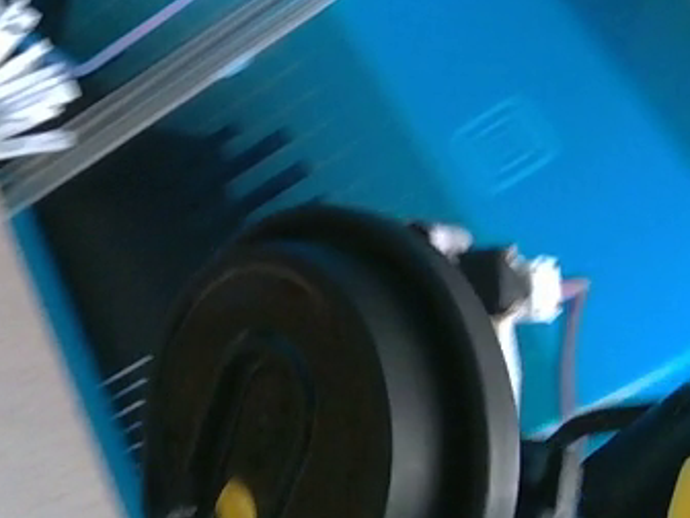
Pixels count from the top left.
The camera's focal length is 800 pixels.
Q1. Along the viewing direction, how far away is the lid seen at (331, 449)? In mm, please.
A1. Approximately 137 millimetres

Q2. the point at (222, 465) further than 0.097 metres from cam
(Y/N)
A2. Y

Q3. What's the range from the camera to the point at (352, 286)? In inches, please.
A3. Approximately 5.6 inches

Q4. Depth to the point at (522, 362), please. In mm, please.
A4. Approximately 716 millimetres

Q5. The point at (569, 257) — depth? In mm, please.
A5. Approximately 743 millimetres

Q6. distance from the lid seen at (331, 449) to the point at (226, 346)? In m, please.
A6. Approximately 0.033 metres

